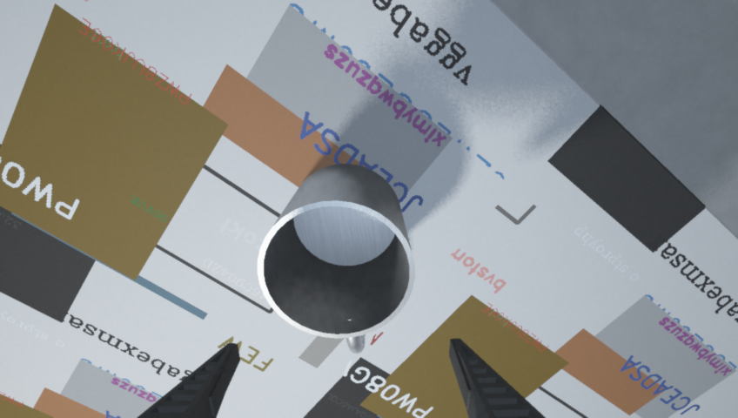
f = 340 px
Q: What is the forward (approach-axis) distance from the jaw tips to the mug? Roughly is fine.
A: Approximately 122 millimeters.
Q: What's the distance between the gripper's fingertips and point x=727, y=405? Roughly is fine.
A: Around 434 millimeters, I'd say.
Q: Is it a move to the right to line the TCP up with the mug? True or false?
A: False
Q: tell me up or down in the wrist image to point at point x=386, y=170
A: Up, toward point x=386, y=170.
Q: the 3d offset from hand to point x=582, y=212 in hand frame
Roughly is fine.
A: Move 182 millimeters right, 22 millimeters up and 122 millimeters forward.
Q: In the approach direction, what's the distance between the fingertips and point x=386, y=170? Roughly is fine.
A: 124 millimeters from the fingertips.
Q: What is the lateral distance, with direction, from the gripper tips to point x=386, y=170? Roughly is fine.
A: 27 millimeters right, roughly.
